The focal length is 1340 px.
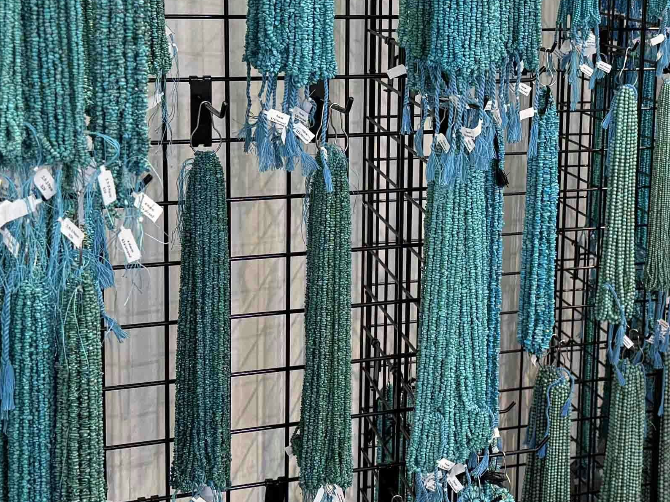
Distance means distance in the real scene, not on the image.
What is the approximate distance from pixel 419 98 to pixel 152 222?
432mm

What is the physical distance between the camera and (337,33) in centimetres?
267

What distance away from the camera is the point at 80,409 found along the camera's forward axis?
1.70m

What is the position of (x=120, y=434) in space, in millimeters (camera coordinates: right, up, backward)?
(-352, -305, -2349)

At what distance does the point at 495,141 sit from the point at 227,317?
0.48m

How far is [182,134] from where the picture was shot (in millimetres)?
2347

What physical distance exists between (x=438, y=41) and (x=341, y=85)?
0.86 metres

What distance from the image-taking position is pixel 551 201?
7.44 ft

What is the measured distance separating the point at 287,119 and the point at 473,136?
29 centimetres

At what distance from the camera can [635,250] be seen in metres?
2.87

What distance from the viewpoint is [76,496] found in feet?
5.65

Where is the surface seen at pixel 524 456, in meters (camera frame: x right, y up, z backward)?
(0.51, -0.55, -3.57)

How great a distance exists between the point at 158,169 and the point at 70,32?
0.78 meters

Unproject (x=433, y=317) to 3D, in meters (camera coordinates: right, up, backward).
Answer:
(0.15, -0.10, -2.04)

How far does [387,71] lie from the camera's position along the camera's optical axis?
2.10m

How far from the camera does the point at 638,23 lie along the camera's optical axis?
2.80m

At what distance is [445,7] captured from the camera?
1.85 meters

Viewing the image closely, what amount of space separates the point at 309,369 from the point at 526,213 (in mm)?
474
